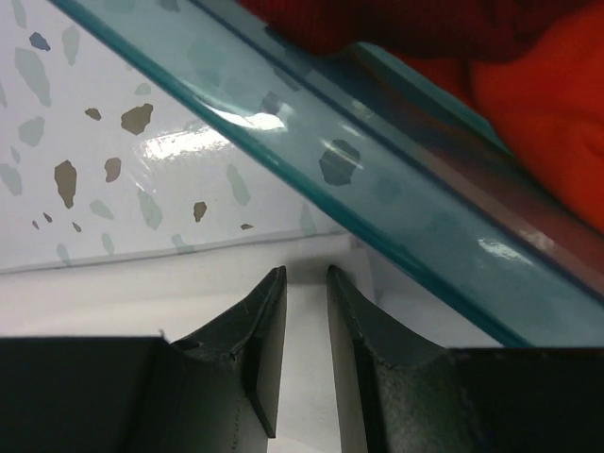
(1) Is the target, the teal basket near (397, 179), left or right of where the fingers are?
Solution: That's right.
